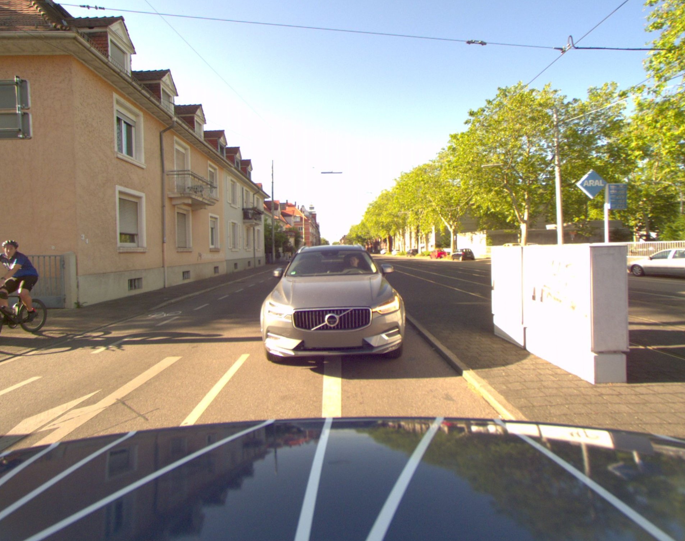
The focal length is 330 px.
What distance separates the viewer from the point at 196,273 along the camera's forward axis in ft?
55.6

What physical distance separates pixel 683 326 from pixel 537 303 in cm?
438

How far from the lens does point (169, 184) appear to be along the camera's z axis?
14.1 meters

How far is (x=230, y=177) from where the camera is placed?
22.7m

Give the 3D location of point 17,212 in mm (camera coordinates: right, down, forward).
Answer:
(-9169, -1633, 8750)

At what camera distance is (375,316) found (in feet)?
12.9

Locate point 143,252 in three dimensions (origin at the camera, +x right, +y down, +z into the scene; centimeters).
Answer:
(-759, -69, 1209)

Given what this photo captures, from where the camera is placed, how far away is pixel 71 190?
28.8 feet

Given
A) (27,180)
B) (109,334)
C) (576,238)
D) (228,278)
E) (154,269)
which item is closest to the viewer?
(109,334)

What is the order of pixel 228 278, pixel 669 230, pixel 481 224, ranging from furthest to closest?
1. pixel 481 224
2. pixel 669 230
3. pixel 228 278

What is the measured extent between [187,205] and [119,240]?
12.9 ft

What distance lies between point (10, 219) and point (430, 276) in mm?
16586

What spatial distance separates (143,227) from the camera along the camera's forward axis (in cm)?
1223

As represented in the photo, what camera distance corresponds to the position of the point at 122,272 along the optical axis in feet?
36.2

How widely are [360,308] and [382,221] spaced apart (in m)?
74.3

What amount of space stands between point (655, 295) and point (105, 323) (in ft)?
49.7

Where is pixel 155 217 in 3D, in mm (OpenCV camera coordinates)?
(-7723, -2181, 12992)

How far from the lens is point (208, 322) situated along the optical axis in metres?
8.09

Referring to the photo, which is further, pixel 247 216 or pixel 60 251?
pixel 247 216

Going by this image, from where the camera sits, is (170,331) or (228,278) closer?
(170,331)

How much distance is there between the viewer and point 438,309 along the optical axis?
27.4ft

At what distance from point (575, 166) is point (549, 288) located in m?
27.9

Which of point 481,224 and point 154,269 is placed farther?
point 481,224
